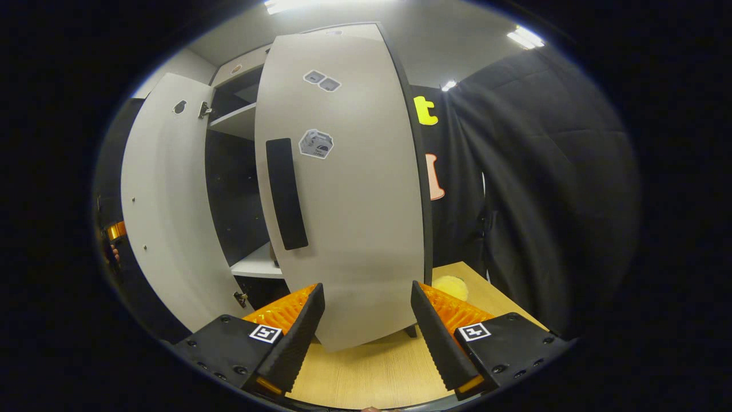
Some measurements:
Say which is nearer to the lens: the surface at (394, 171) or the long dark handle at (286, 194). the long dark handle at (286, 194)
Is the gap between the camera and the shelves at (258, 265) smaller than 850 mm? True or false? true
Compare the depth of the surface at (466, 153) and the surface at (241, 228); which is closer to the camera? the surface at (241, 228)
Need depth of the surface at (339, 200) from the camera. 266 mm
